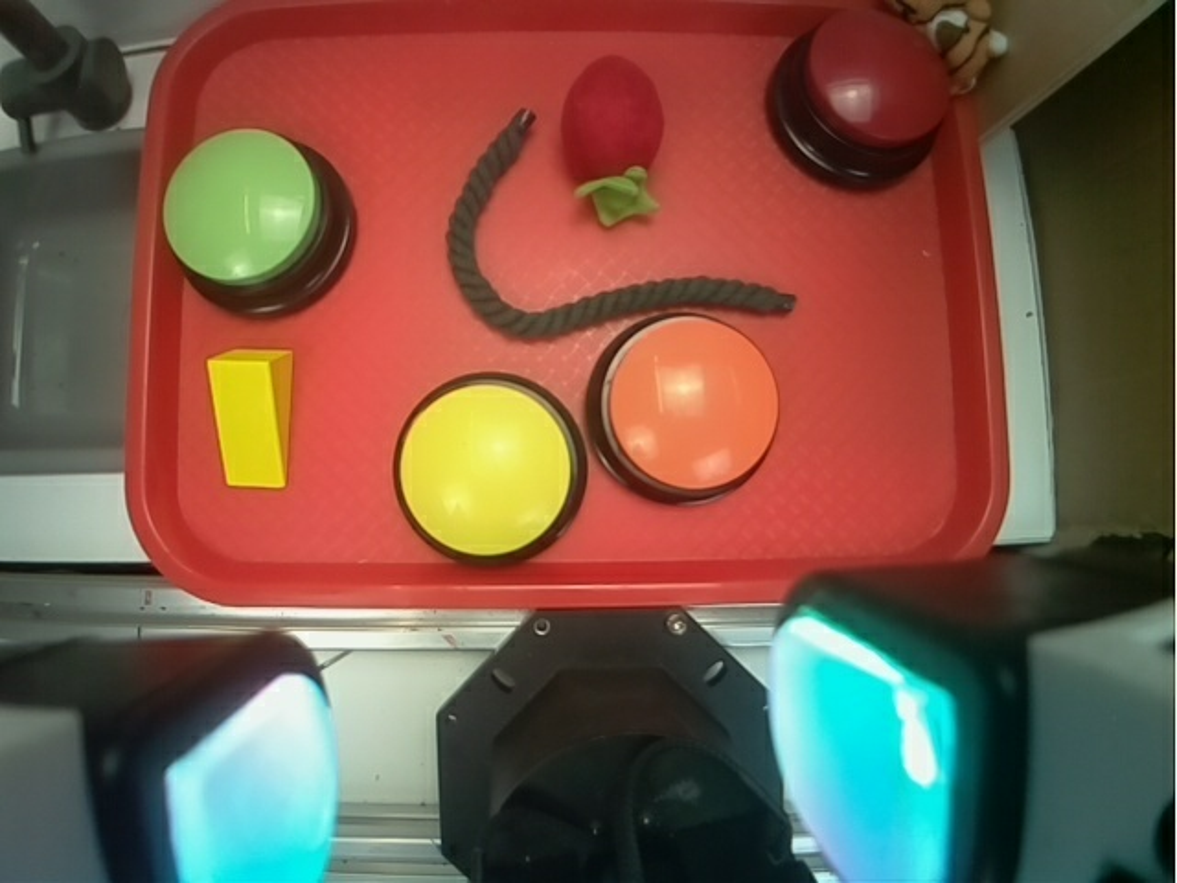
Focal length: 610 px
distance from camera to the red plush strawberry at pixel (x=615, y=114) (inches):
10
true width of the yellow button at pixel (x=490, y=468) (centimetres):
8
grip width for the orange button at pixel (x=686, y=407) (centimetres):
8
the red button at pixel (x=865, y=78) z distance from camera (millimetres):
260
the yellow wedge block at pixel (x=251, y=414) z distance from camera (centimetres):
26
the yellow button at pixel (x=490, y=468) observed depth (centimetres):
25
